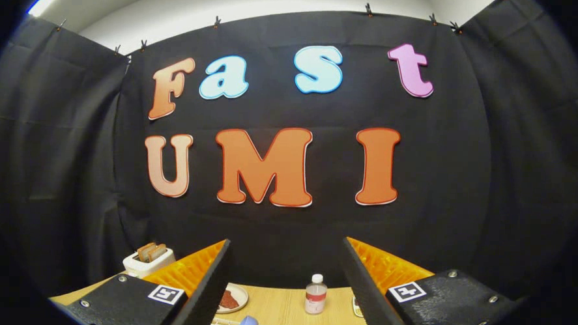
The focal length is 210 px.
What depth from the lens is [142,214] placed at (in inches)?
31.52

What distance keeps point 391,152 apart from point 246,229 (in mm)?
579

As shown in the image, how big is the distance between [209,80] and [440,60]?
96.2cm

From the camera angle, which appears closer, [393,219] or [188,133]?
[393,219]

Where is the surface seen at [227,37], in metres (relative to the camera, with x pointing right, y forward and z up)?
(-0.264, 0.741, 0.614)

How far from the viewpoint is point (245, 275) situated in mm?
706

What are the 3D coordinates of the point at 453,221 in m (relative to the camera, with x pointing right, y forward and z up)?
(0.629, 0.609, -0.269)

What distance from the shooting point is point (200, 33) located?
2.510 feet

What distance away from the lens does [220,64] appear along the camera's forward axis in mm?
738

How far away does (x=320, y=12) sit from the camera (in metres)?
0.69

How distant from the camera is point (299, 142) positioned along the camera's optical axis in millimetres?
684

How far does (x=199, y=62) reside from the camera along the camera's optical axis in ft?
2.48

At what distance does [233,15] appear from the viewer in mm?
778

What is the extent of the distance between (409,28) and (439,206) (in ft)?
2.77

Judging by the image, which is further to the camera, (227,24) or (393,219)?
(227,24)

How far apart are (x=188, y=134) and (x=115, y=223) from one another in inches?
25.57

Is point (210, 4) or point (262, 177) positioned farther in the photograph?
point (210, 4)

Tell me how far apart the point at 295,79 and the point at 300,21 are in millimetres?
336

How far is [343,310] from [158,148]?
0.97 m

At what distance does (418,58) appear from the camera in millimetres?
635

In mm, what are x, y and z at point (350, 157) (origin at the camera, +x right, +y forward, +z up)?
(199, 666, 18)
